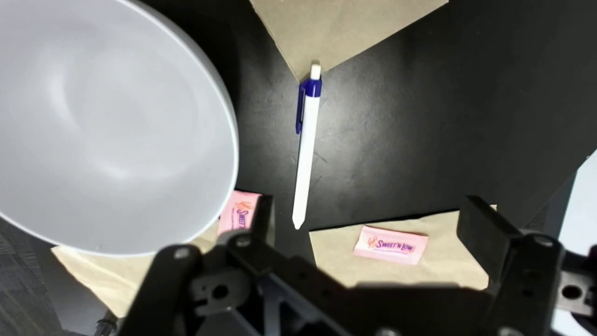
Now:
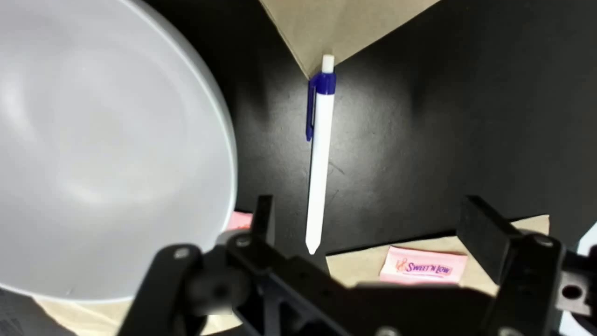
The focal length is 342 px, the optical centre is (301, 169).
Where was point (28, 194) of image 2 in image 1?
[63, 167]
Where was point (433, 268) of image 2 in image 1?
[399, 245]
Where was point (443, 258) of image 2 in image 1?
[408, 237]
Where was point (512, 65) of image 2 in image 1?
[466, 80]
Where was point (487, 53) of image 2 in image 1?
[446, 70]
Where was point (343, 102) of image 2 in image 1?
[327, 103]
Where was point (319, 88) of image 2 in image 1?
[307, 92]
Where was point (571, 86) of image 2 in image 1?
[515, 99]
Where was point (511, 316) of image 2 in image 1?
on the gripper
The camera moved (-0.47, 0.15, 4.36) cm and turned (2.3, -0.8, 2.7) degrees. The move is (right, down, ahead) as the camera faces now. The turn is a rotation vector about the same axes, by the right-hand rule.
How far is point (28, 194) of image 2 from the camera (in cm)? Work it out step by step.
Same point in image 1: (63, 167)
Lens distortion: small
Without the rotation = (63, 167) rotated by (-2.3, 0.8, -2.7) degrees = (70, 192)
Disparity in x = 70 - 28 = 42 px
Pixels from centre = 70 - 301 = -231 px
Depth = (focal length · move right - pixels from centre · move ahead) / disparity = (342 · (-0.47) - (-231) · 4.36) / 42 = (-160.74 - (-1007.16)) / 42 = 846.42 / 42 = 20.2 cm
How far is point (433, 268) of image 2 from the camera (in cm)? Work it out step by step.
Same point in image 1: (399, 245)
Lens distortion: small
Without the rotation = (399, 245) rotated by (-2.3, 0.8, -2.7) degrees = (409, 255)
Disparity in x = 409 - 433 = -24 px
Pixels from centre = 409 - 301 = 108 px
Depth = (focal length · move right - pixels from centre · move ahead) / disparity = (342 · (-0.47) - 108 · 4.36) / (-24) = (-160.74 - 470.88) / (-24) = -631.62 / (-24) = 26.3 cm
